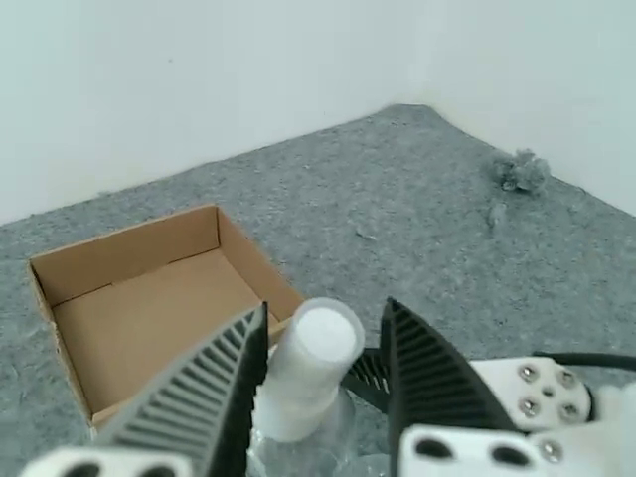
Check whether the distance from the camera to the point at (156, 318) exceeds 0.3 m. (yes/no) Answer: yes
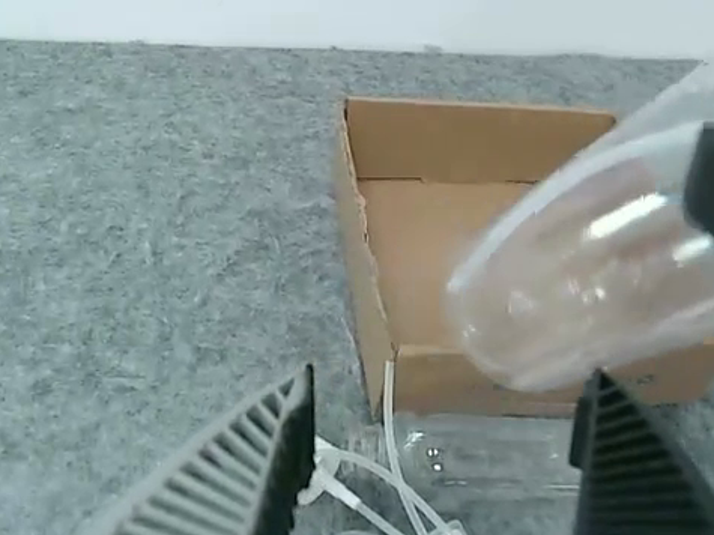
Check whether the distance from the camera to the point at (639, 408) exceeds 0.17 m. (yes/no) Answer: no
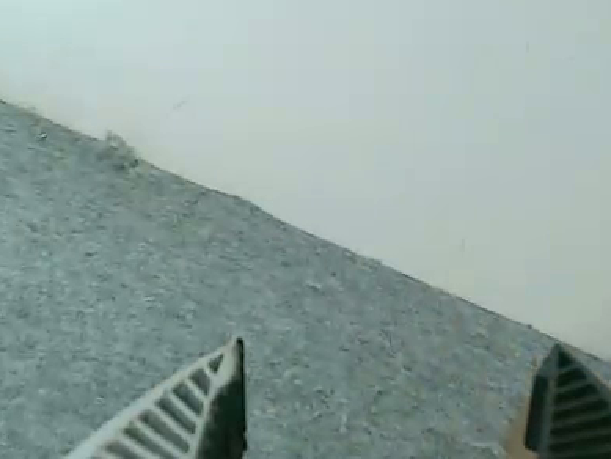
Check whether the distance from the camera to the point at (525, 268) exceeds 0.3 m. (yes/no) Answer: yes
